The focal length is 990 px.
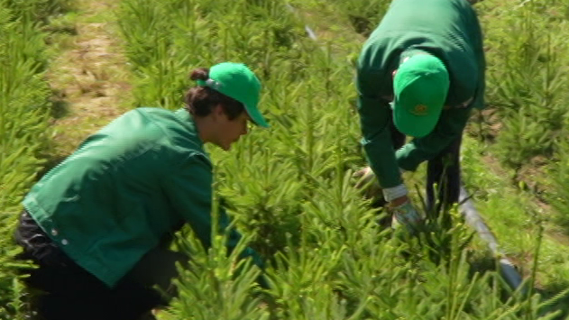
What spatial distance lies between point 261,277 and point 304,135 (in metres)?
0.87

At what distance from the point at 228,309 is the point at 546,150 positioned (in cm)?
325

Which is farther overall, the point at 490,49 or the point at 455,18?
the point at 490,49

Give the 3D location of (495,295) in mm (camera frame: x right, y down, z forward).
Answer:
(723, 464, 3438)

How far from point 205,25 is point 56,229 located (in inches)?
160

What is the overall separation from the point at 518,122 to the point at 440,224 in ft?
6.78

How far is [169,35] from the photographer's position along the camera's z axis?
7.18 m

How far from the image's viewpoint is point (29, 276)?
3.88m

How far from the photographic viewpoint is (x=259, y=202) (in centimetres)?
449

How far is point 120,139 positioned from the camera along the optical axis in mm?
3822

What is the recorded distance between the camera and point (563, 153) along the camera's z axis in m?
5.47

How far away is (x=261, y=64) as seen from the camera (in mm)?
6816

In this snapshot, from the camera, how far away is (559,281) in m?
4.61

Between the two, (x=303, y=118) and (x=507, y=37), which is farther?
(x=507, y=37)

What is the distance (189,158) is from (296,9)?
542 centimetres

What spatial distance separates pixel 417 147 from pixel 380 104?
0.95 ft

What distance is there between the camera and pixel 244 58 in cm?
669

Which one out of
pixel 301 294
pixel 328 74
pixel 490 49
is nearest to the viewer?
pixel 301 294

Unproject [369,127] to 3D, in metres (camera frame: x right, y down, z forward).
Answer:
(0.36, -0.14, 4.28)

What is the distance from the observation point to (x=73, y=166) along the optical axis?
3845mm

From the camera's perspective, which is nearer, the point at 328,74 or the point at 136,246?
the point at 136,246

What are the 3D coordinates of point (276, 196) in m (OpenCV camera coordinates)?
(-0.04, 0.17, 4.47)

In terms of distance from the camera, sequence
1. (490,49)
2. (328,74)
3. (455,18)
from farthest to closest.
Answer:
(490,49)
(328,74)
(455,18)
